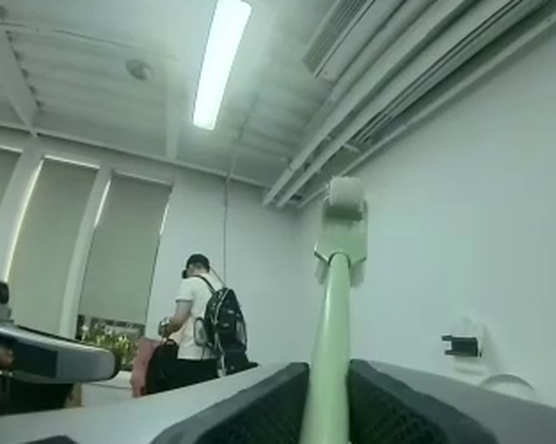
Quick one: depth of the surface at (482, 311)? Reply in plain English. Depth: 98.4 centimeters.
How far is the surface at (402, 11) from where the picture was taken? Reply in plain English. It's 106.3 centimeters away.
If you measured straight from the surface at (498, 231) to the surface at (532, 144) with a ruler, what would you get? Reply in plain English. Around 44.4 centimeters.
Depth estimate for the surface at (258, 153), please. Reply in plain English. Close to 282.0 centimeters.
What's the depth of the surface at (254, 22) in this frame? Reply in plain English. Roughly 147.4 centimeters from the viewpoint.
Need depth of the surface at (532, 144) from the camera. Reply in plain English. Its depth is about 85.4 centimeters.
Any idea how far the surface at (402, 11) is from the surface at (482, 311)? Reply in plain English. It comes to 155.5 centimeters.
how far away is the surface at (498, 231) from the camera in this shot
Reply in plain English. Maybe 97.7 centimeters.
